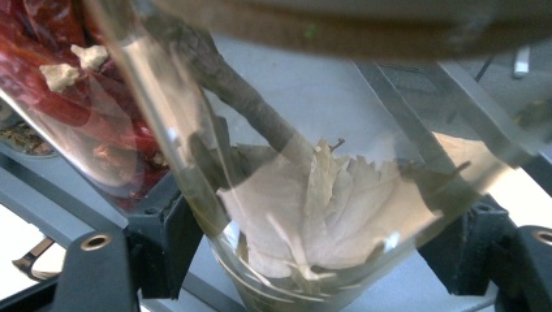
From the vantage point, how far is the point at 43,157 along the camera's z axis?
0.622ft

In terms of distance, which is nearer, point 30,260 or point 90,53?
point 90,53

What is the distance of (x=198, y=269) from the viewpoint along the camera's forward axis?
0.486 ft

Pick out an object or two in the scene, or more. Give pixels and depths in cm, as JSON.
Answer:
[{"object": "red-filled jar", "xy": [72, 117], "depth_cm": 9.5}]

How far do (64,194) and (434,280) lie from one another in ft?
0.720

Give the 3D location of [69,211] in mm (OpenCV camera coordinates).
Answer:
(-109, 29, 149)

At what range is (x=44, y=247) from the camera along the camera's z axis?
0.175 m

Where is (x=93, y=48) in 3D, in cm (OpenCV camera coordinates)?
(-5.5, -3.2, 8.4)

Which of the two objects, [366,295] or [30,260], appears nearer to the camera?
[366,295]

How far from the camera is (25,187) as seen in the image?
0.512ft

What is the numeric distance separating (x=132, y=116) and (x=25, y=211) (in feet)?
0.406

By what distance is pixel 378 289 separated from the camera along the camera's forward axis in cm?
14.2

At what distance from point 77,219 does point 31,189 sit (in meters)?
0.037

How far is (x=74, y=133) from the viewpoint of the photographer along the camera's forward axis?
10.1 cm

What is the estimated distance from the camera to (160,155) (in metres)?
0.106

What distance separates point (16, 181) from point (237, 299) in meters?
0.140

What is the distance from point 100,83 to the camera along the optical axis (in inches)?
3.48

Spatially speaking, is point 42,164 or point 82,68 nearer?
point 82,68
